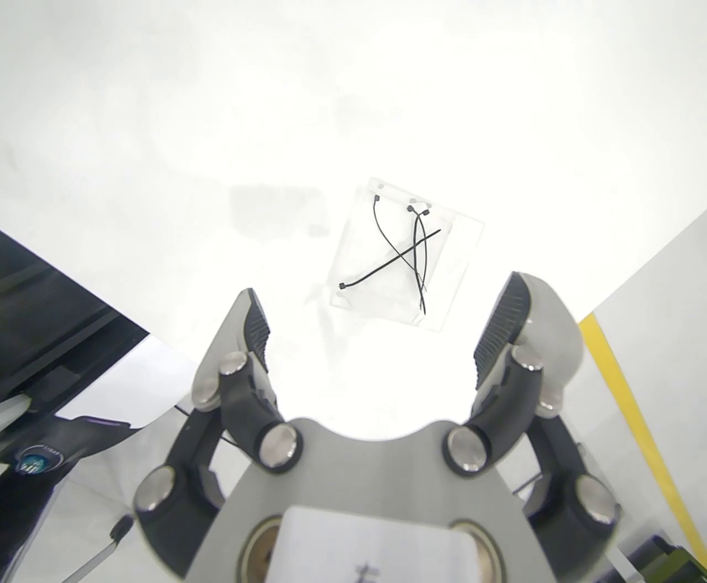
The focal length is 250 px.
Operator: Is the distance from the camera to pixel (378, 401) greater than the distance to pixel (277, 129)?
Robot: yes
Operator: How far back from the lens is pixel (381, 150) in inches? Roughly is fine. Number only.
Robot: 8
Operator: Do you think pixel (231, 117) or pixel (495, 217) is closer to the camera?
Robot: pixel (231, 117)
Operator: How far from pixel (381, 150) is pixel (470, 339) in inches? Roughly is fine. Number only.
Robot: 8
Operator: Does pixel (470, 339) sit beyond the 5in mark from the camera?
Robot: yes
Operator: Give me the range from the camera to pixel (133, 340). In inches, please. Roughly is fine. Number only.
Robot: 19
